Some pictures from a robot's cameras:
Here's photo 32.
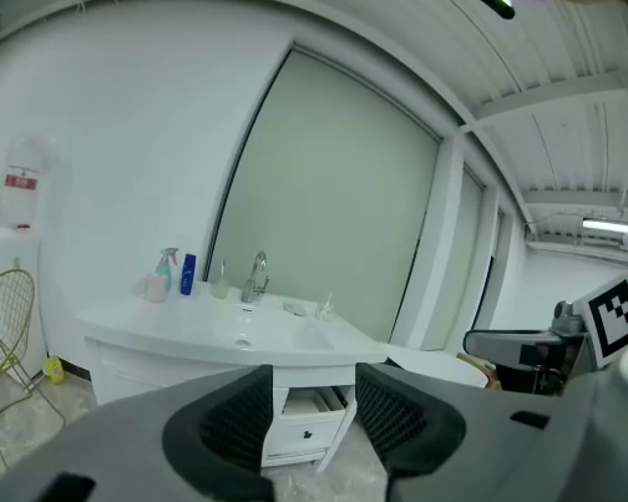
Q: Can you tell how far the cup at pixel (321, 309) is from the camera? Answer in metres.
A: The cup at pixel (321, 309) sits about 0.93 metres away.
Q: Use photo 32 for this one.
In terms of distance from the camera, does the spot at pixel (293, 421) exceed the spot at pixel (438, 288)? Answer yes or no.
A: no
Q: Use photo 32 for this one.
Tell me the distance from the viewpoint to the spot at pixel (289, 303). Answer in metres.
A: 0.98 metres, roughly.
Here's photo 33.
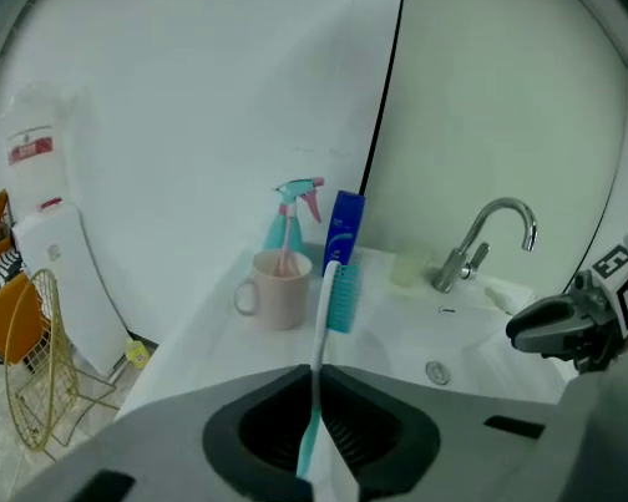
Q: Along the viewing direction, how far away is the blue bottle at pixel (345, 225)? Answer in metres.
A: Approximately 0.34 metres.
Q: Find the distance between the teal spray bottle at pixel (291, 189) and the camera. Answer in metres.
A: The teal spray bottle at pixel (291, 189) sits about 0.30 metres away.
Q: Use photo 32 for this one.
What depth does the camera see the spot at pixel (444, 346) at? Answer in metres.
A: Looks like 1.85 metres.
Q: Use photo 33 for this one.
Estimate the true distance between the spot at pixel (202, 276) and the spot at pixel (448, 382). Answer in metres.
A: Roughly 0.74 metres in a straight line.
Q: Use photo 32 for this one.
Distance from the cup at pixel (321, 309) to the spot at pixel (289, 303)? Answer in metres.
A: Looks like 0.18 metres.
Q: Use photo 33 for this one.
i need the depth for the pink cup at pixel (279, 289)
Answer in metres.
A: Roughly 0.22 metres.
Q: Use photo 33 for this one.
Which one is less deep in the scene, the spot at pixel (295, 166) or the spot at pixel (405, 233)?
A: Should be the spot at pixel (295, 166).
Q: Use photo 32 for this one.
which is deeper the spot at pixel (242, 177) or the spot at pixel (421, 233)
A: The spot at pixel (421, 233) is the farther one.
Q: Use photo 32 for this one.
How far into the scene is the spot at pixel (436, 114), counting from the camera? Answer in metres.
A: Maybe 1.40 metres.
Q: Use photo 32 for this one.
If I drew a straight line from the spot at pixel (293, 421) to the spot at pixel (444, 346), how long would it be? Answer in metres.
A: About 2.20 metres, straight-line.
